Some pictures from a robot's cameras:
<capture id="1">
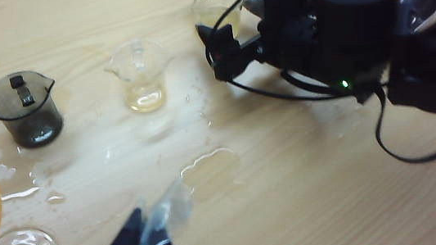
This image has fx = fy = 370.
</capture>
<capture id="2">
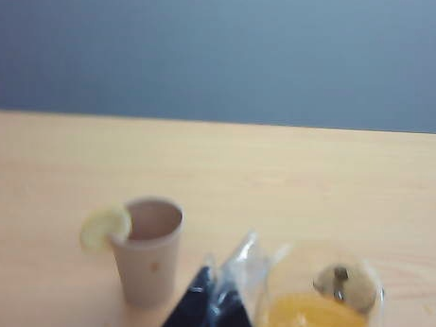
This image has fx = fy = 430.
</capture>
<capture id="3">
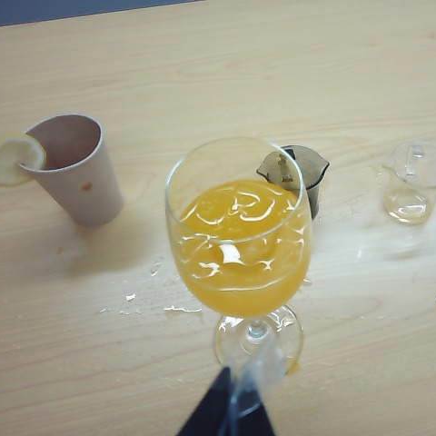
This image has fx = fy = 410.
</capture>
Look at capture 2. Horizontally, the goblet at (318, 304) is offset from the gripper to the right.
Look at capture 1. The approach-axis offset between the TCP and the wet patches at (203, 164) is 22 centimetres.
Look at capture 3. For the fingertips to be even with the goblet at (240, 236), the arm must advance 12 centimetres.
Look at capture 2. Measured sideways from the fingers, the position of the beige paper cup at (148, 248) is 9 centimetres left.
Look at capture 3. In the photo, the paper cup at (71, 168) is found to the left of the gripper.
